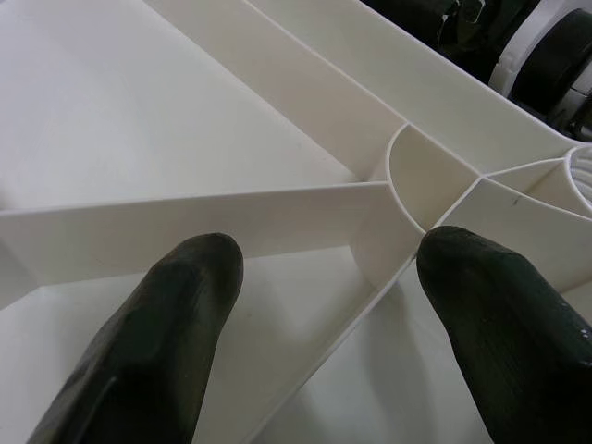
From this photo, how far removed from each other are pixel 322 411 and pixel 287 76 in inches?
5.04

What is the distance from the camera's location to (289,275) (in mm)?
126

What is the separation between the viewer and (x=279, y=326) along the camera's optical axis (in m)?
0.115

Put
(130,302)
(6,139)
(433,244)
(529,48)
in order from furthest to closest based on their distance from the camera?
(529,48) > (6,139) > (433,244) > (130,302)

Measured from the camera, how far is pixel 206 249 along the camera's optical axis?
0.272 feet

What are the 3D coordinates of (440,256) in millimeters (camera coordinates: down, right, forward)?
(9, 33, 87)

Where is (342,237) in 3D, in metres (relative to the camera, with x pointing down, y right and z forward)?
(0.006, 0.015, 0.131)

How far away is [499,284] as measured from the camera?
0.217 ft

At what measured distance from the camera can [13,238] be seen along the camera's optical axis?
0.090 meters

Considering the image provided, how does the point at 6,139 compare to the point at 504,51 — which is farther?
the point at 504,51

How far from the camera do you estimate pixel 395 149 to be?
139mm

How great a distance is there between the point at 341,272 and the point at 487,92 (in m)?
0.081

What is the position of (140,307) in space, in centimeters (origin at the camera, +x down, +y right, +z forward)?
(1.4, -2.6, 6.1)

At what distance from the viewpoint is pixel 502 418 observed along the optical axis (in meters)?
0.066

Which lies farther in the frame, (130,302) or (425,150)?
(425,150)

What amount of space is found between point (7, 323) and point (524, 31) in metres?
0.235

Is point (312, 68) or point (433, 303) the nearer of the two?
point (433, 303)

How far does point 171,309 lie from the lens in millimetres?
62

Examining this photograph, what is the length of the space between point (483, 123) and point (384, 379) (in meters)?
0.094

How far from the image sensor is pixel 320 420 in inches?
3.95

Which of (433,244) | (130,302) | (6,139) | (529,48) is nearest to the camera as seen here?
(130,302)

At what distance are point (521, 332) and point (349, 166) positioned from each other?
0.110 meters
